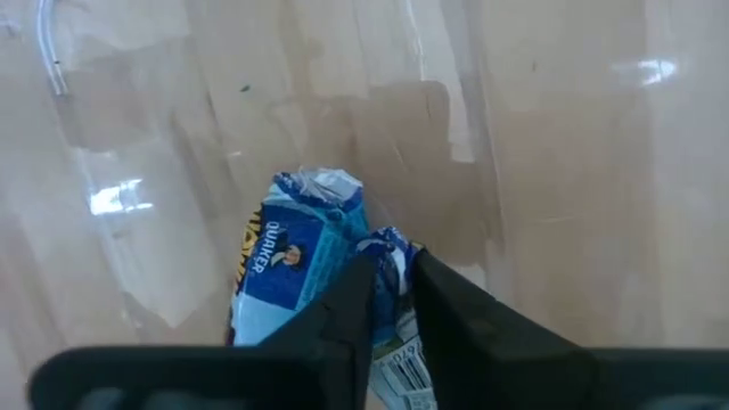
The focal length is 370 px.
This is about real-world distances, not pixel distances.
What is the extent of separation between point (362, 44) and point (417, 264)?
0.072 metres

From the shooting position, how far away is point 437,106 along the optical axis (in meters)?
0.119

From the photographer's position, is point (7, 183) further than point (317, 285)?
Yes

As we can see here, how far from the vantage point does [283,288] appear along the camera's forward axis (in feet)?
0.320

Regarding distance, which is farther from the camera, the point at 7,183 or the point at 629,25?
the point at 7,183

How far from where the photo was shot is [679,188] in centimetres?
11.5

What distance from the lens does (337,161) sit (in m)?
0.127

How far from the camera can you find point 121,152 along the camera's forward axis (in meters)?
0.136

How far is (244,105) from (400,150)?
5.6 cm

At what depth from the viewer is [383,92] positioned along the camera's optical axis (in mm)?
120

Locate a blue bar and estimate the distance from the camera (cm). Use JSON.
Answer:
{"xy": [285, 268], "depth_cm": 9.8}

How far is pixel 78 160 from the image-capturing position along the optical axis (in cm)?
14.0

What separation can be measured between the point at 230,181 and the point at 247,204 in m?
0.010

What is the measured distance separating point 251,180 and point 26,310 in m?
0.122

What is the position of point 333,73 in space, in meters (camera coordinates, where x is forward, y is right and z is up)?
(0.121, -0.010, 0.043)

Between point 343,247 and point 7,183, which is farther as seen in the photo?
point 7,183

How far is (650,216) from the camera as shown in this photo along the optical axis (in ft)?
0.385

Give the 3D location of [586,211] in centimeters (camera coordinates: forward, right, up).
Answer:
(11.9, 7.3, -0.3)
